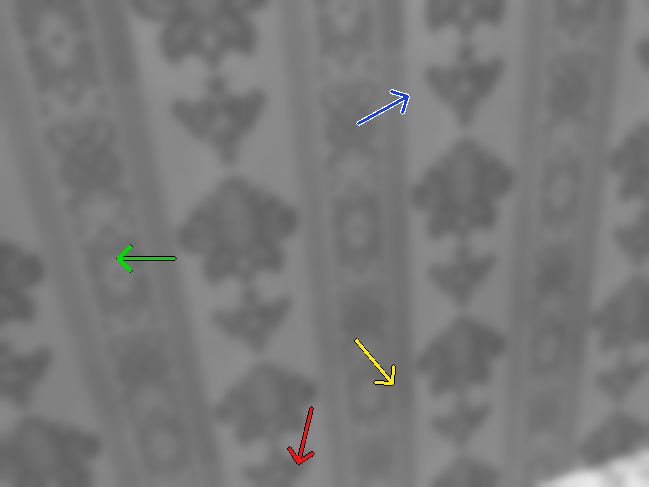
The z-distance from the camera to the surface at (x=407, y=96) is 48.3 cm.
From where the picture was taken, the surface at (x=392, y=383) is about 58.8 cm away.
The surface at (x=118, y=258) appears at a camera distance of 48.9 cm.
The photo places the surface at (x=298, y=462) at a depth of 60.2 cm.
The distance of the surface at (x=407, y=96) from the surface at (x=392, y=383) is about 21.3 cm.
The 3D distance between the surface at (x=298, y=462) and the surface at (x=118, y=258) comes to 21.1 cm.
